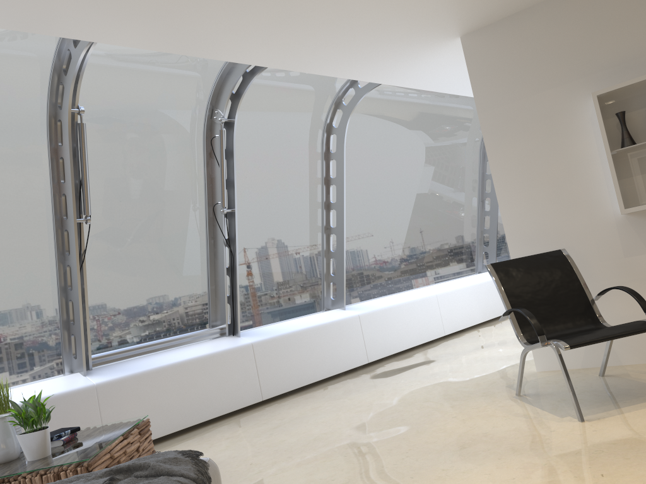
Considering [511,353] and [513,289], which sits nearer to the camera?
[513,289]

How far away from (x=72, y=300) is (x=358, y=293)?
3692 millimetres

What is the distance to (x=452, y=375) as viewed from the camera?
5.11 meters

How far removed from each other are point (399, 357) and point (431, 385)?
6.55 feet

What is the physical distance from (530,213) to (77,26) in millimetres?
3567

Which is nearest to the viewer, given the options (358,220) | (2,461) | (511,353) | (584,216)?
(2,461)

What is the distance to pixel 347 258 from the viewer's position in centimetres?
713

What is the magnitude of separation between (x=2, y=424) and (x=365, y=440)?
2155mm

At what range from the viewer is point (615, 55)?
4163mm

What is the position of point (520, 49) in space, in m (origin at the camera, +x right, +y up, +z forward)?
(1.61, 1.56, 4.54)

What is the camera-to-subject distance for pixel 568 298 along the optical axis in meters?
3.94

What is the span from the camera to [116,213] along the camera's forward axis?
16.5 ft

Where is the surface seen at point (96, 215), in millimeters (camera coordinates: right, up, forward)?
(-1987, 229, 4901)

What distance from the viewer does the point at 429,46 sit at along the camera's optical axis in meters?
4.89

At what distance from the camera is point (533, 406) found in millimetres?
3645

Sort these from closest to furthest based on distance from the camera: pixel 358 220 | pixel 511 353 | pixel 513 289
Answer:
pixel 513 289
pixel 511 353
pixel 358 220

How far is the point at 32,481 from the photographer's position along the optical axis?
2.81 metres

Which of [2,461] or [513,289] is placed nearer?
[2,461]

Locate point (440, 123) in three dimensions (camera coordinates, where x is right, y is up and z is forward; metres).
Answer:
(1.69, 1.71, 8.04)

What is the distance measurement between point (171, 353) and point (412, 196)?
418 centimetres

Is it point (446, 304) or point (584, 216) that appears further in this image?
point (446, 304)

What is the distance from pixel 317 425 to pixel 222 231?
219 cm

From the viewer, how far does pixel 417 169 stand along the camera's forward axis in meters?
7.94
